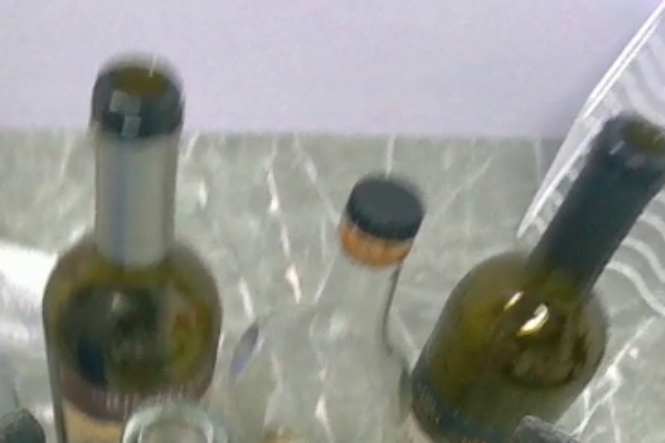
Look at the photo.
### If a strip of tape covers one side edge of the picture far enough to hide the bottle located at <518, 340> but not the black stopper located at <135, 105>, which edge is it on: right or left?
A. left
B. right
B

### If air were blown at the bottle located at <518, 340> from the outside inward toward the photo's middle, which way would the bottle located at <518, 340> be pushed, left or right?
A. right
B. left
B

### Scanning the photo bottom row first and moving up, which gets encountered earlier, the black stopper located at <135, 105> or the bottle located at <518, 340>?
A. the bottle
B. the black stopper
A

### Poking the black stopper located at <135, 105> so it moves away from the image's vertical centre line: right or left side?
A. right
B. left
A

